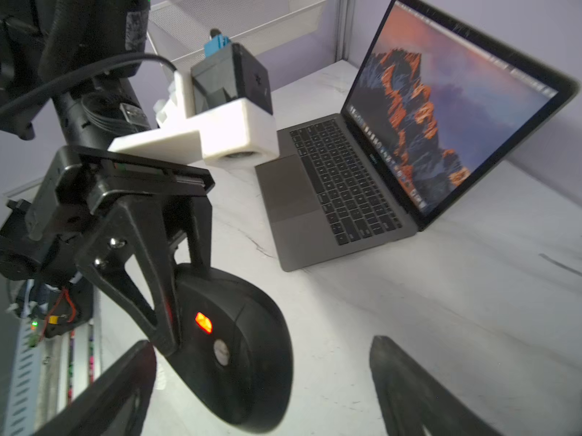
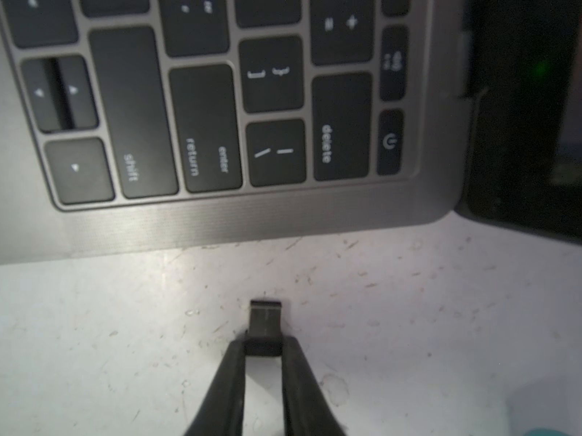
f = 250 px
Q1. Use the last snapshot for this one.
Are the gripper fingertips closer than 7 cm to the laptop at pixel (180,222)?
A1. Yes

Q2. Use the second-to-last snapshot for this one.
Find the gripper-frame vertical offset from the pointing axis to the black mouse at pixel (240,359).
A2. 0.9 cm down

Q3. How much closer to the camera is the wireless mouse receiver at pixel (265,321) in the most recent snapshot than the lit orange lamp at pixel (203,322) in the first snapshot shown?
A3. 2.3 cm

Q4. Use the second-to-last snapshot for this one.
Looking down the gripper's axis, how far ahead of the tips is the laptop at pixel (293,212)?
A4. Roughly 31.7 cm

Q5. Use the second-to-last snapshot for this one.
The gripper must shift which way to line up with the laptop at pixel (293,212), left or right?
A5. Right

